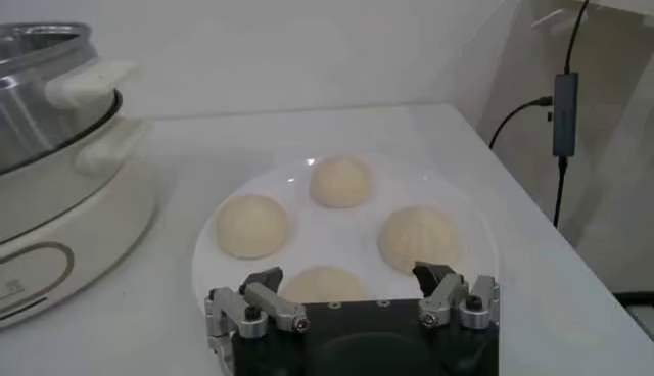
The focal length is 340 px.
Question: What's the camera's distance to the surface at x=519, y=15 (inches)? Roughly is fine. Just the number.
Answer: 24

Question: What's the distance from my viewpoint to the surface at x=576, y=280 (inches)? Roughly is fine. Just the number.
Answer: 13

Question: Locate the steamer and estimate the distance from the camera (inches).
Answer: x=41, y=93, 11 inches

